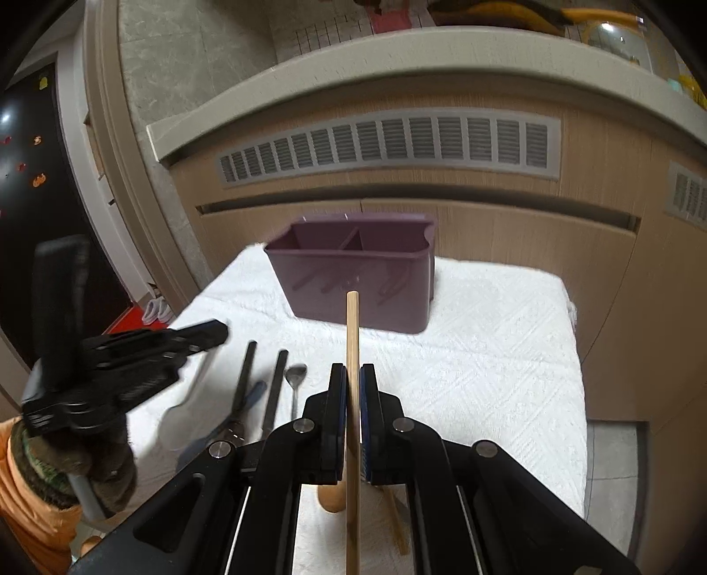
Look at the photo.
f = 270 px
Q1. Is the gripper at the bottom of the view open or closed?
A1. The gripper is closed around a thin wooden stick.

Q2. Please report the distance between the lens and the surface at x=418, y=294.
A2. 26 cm.

Q3. Give me the depth of the point at x=255, y=395.
A3. 27 cm.

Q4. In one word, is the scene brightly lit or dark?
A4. Bright

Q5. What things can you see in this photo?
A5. A purple divided container, several utensils, a white-covered table, wooden cabinets with vents, black gripper jaws and a long wooden stick.

Q6. Depth to the metal spoon at x=294, y=380, please.
A6. 28 cm.

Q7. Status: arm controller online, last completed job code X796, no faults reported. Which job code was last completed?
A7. Job code X796

